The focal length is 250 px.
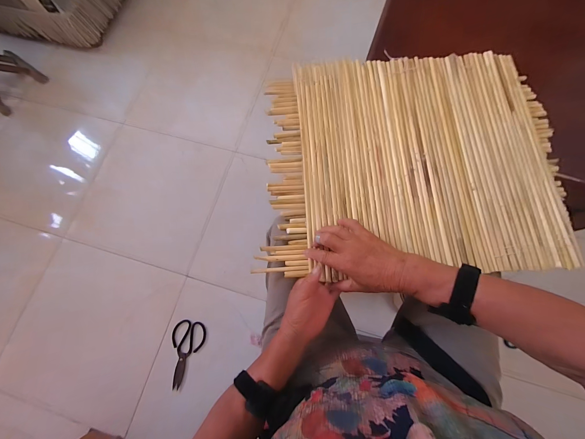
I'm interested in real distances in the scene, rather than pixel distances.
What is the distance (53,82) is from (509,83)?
1624mm

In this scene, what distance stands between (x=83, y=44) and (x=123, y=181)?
578mm

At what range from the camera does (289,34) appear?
3.410 ft

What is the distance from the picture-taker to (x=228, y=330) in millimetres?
830

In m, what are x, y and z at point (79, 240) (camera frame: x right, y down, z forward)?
(-0.772, 0.078, 0.920)

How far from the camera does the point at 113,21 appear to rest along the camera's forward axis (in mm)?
1066

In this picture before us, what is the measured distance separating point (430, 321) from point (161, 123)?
1137 millimetres

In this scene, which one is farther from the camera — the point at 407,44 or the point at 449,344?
the point at 407,44

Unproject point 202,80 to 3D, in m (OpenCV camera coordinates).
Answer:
(-0.374, -0.581, 1.059)

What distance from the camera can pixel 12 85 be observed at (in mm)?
1005

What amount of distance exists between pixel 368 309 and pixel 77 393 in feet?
3.276

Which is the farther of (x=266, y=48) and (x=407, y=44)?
(x=266, y=48)

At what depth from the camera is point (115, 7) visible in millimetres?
1052

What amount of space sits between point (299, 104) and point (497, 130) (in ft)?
1.198

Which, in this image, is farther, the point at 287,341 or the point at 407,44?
the point at 407,44

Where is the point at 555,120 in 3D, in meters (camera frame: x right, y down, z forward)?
(0.574, -0.215, 0.554)

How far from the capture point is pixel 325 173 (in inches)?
18.04

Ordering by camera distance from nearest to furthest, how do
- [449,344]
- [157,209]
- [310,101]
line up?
[449,344] < [310,101] < [157,209]

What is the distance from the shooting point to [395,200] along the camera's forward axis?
1.447 ft

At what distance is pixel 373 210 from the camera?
43.8 cm

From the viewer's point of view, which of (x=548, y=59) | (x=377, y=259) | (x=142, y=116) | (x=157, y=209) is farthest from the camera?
(x=142, y=116)

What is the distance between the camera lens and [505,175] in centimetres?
43.8

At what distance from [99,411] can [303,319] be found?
0.873 m
